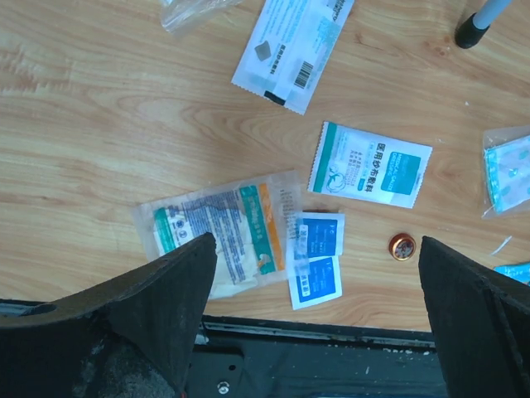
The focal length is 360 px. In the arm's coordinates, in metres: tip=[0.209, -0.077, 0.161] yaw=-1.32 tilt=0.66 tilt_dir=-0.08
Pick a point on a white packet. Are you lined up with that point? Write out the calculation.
White packet: at (369, 167)
Going straight down, the gripper lands at: (268, 175)
Error right in the image ≈ 0.087 m
Error up in the image ≈ 0.004 m
Image right, in the arm's axes = (cos(yaw), sin(yaw)) = (cos(-1.32), sin(-1.32)) = (0.248, -0.969)
Image up, in the arm's axes = (-sin(yaw), cos(yaw)) = (0.969, 0.248)
Move = error right · image right + error up · image up = 0.087 · (0.248, -0.969) + 0.004 · (0.969, 0.248) = (0.025, -0.083) m
New position = tip + move = (0.209, -0.077) + (0.025, -0.083) = (0.234, -0.160) m
Distance to move = √(0.025² + (-0.083)²) = 0.087 m
Lined up (within 0.02 m)? 0.087 ≥ 0.02, so no
